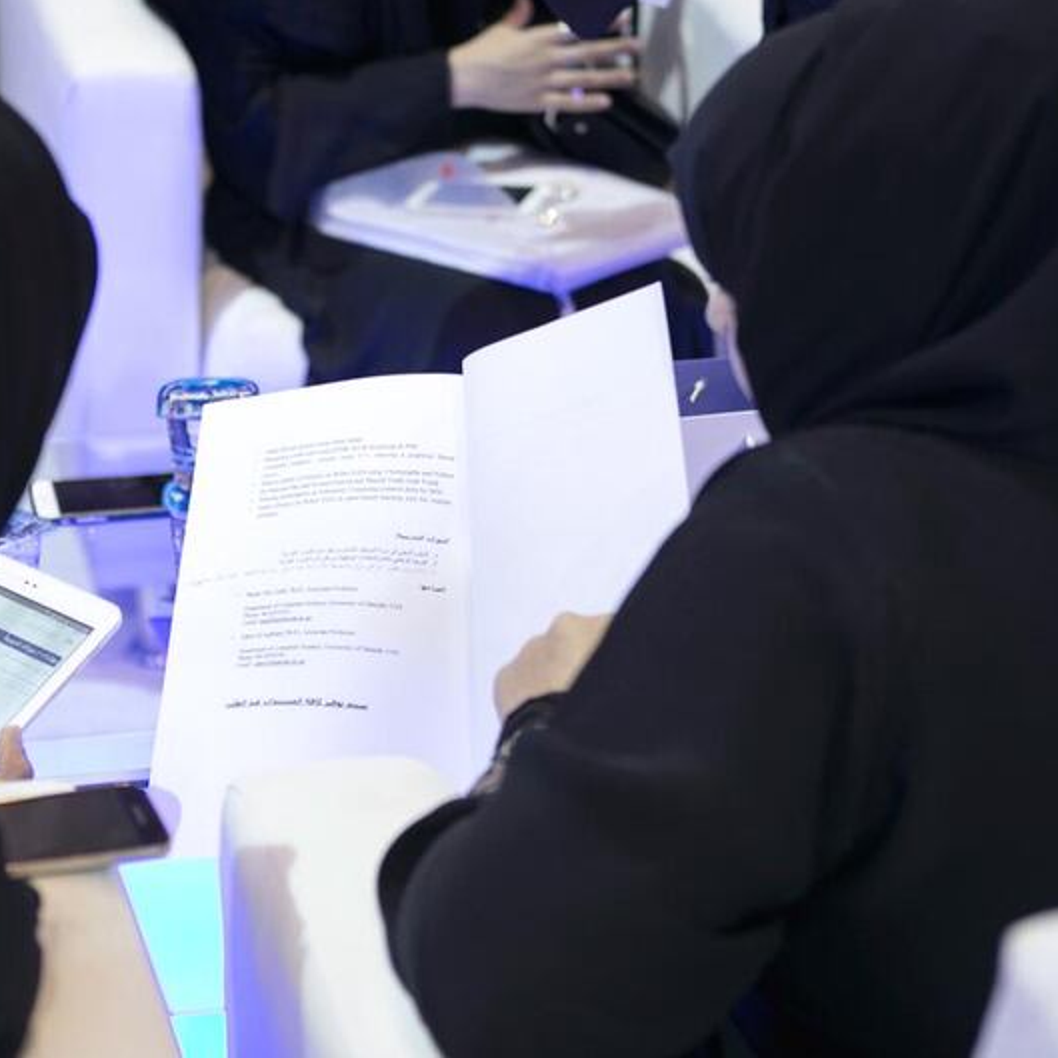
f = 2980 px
**How far is the black smartphone at pixel (79, 831) located from the white tablet at pixel (25, 649)?**
0.3 meters

**Quick one: the open booklet or pixel (953, 769), which is farther out from the camera?**
the open booklet

**Need to know the nearer one: pixel (863, 387) or pixel (193, 861).**
pixel (863, 387)

